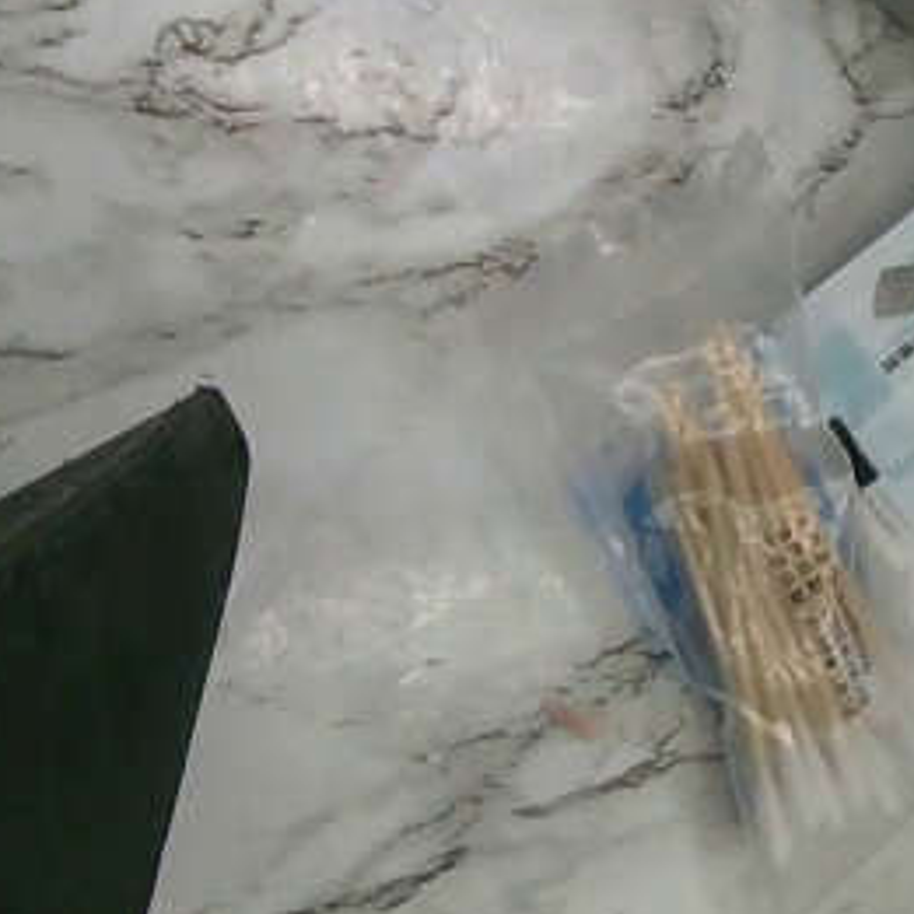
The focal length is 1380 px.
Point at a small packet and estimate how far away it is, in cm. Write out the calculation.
Position in the image: (709, 464)
Opposite edges: (637, 222), (853, 870)
Apparent span = √((853 − 637)² + (870 − 222)²) = 683 px
Physical span ≈ 12.8 cm
Depth = focal length × physical span / apparent span = 1380 × 12.8 / 683 = 25.9 cm
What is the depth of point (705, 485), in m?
0.243
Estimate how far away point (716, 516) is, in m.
0.243
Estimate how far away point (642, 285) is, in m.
0.244
